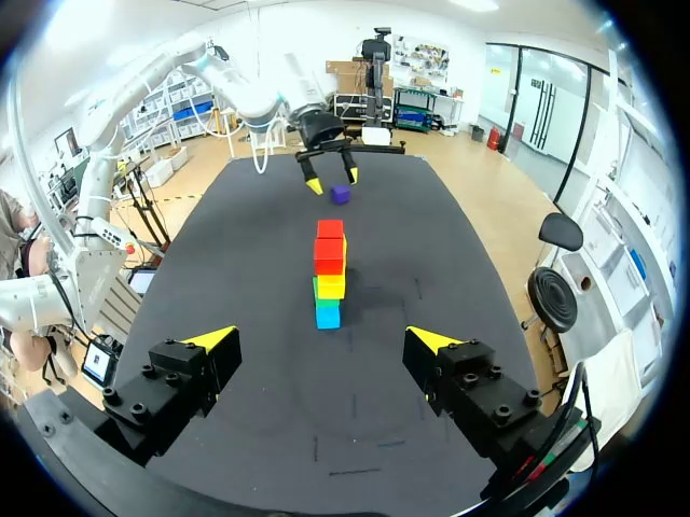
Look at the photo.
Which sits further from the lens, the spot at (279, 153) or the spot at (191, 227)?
the spot at (279, 153)
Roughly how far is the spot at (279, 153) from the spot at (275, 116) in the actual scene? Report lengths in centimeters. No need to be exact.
240 cm
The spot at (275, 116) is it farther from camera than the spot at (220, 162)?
no
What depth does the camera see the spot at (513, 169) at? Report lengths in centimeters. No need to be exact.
263 cm
